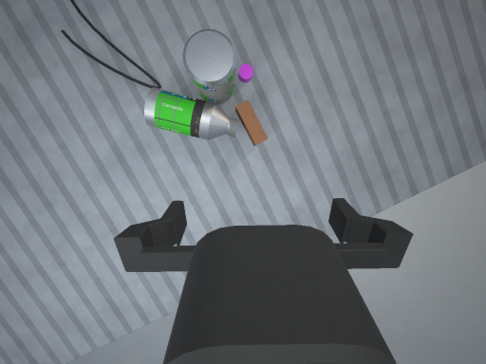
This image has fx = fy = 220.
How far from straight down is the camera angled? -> 8°.
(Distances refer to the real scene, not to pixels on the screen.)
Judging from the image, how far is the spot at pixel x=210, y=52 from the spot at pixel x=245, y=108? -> 4 inches.
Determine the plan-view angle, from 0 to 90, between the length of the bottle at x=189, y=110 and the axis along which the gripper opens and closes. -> 14°.
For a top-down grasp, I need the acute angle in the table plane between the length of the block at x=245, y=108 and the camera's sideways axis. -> 62°.
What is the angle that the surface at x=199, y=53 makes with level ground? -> 0°.
